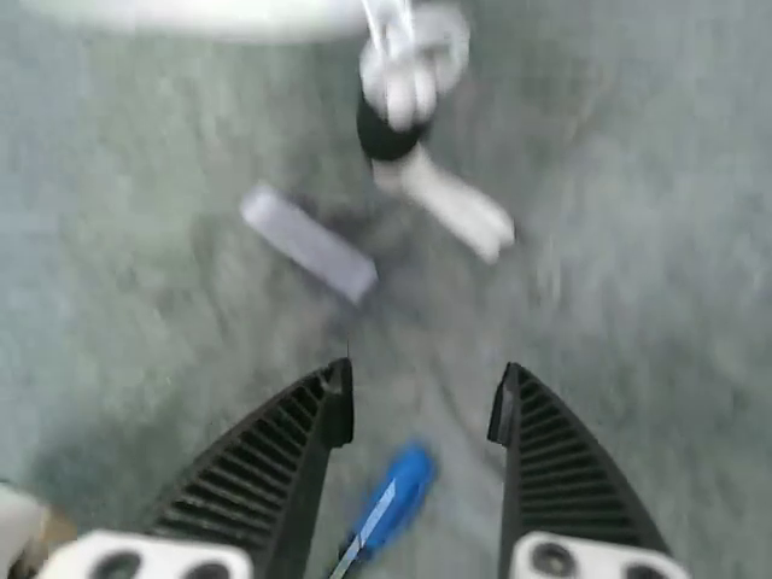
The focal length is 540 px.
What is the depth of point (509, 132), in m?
0.234
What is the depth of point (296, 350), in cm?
22.8
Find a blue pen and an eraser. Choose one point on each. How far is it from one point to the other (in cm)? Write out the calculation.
Blue pen: at (386, 510), depth ≈ 20.3 cm
Eraser: at (308, 245), depth ≈ 22.0 cm
Gap across the image ≈ 10.6 cm
Depth gap = 22.0 - 20.3 = 1.7 cm
Distance = √(gap across the image² + depth gap²) = √(10.6² + 1.7²) = 10.7 cm
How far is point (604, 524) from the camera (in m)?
0.084
